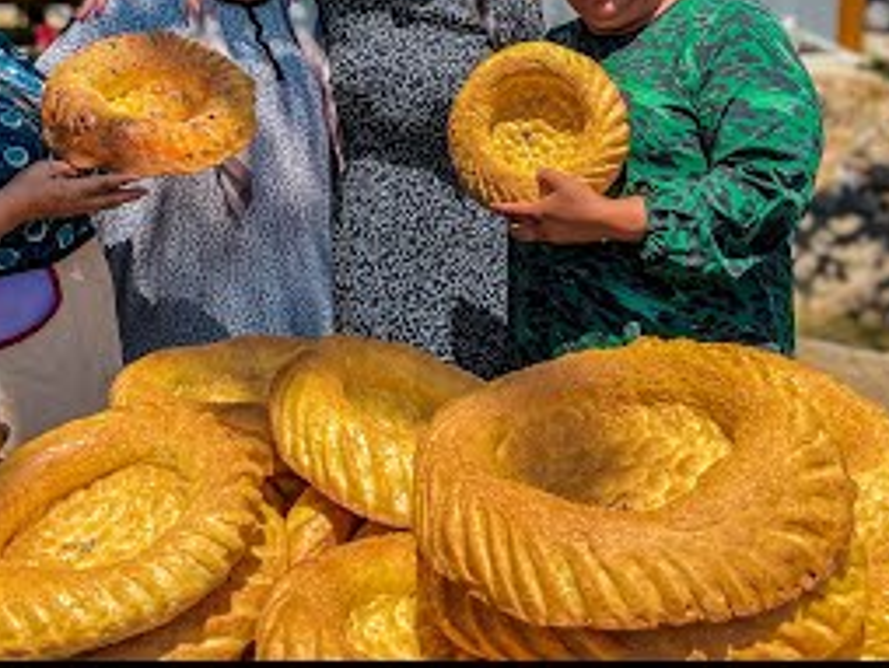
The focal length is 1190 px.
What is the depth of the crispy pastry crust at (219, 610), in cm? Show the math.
Endpoints: (91, 660), (273, 507)
True span ~ 28.8 cm
Span in pixels = sqrt((273 - 91)**2 + (660 - 507)**2) = 238 px
Distance from the camera = focal length * true span / span in pixels = 1190 * 28.8 / 238 = 144.0 cm
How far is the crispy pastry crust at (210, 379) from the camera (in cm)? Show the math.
Endpoints: (109, 403), (312, 341)
True span ~ 35.8 cm
Span in pixels = sqrt((312 - 109)**2 + (403 - 341)**2) = 212 px
Distance from the camera = focal length * true span / span in pixels = 1190 * 35.8 / 212 = 201.0 cm
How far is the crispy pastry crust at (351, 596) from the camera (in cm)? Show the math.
Endpoints: (255, 651), (428, 651)
True span ~ 20.5 cm
Span in pixels = 428 - 255 = 173 px
Distance from the camera = focal length * true span / span in pixels = 1190 * 20.5 / 173 = 141.0 cm
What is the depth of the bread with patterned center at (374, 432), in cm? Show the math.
Endpoints: (271, 380), (417, 451)
True span ~ 22.1 cm
Span in pixels = sqrt((417 - 271)**2 + (451 - 380)**2) = 162 px
Distance from the camera = focal length * true span / span in pixels = 1190 * 22.1 / 162 = 162.3 cm
